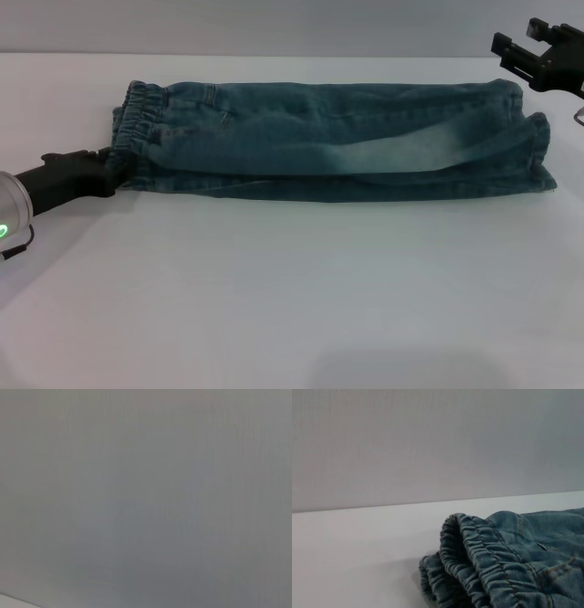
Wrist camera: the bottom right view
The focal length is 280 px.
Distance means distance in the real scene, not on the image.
Q1. how far between point <456, 466> and point <306, 420>
A1. 189 mm

Q2. How far is point <306, 420> from me, looking through this camera?
A2. 273 mm

Q3. Could you estimate how far point <347, 420> is from the camera?
A3. 288 mm

Q4. Is point <421, 535> nearer than 760 mm to the camera or not?
A4. yes

